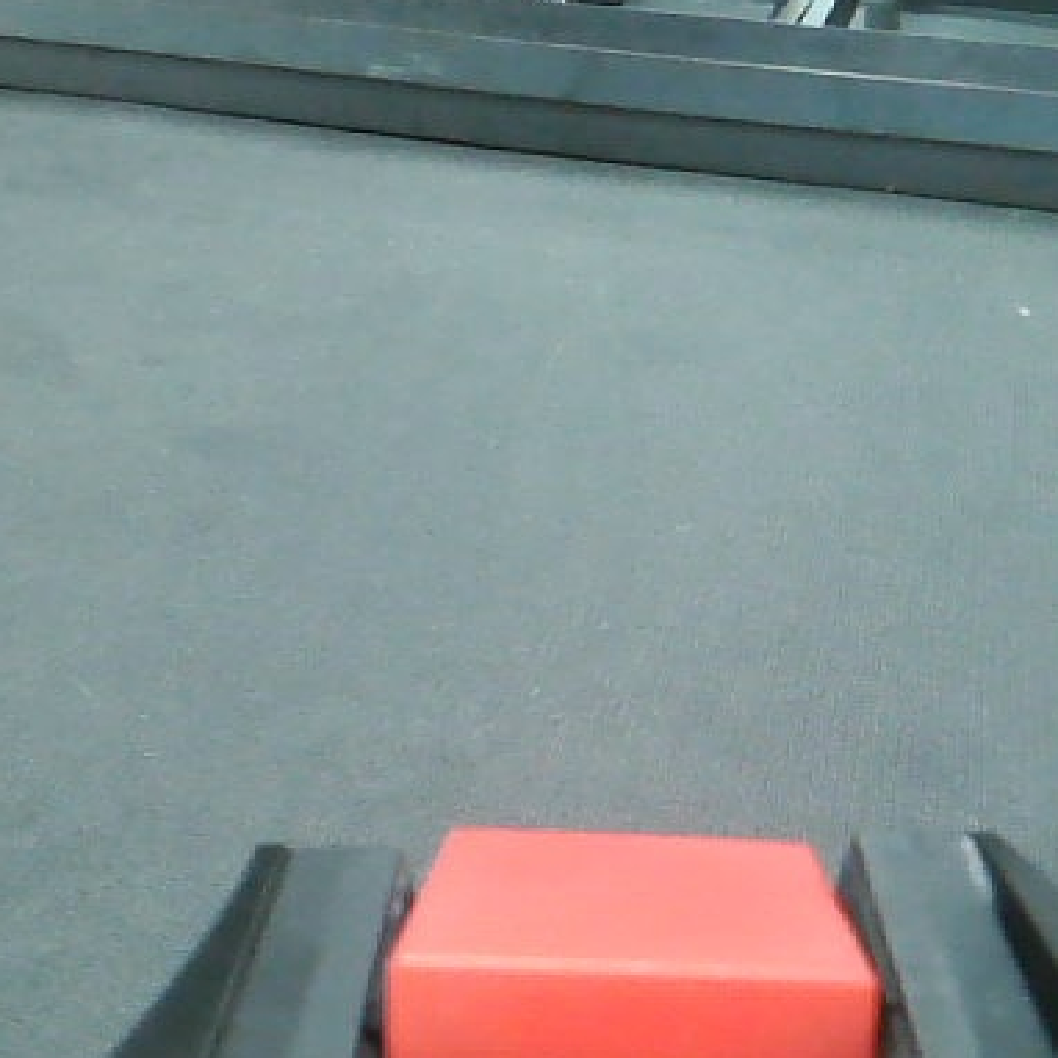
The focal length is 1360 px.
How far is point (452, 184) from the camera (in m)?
0.945
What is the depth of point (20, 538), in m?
0.582
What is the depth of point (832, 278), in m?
0.837
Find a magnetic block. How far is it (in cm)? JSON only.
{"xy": [638, 1017], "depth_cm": 9.3}
